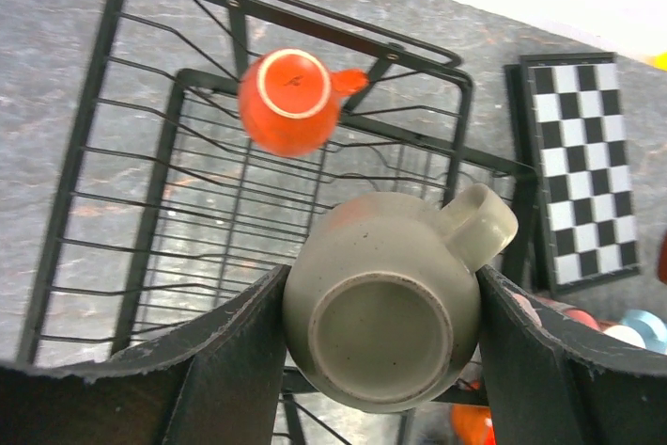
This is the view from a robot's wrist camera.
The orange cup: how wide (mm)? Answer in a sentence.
I'd put it at 58 millimetres.
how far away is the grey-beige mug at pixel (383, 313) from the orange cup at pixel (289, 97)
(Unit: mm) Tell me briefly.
About 153 millimetres.
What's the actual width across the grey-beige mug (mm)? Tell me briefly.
The grey-beige mug: about 56 millimetres.
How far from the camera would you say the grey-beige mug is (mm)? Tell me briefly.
Approximately 110 millimetres.
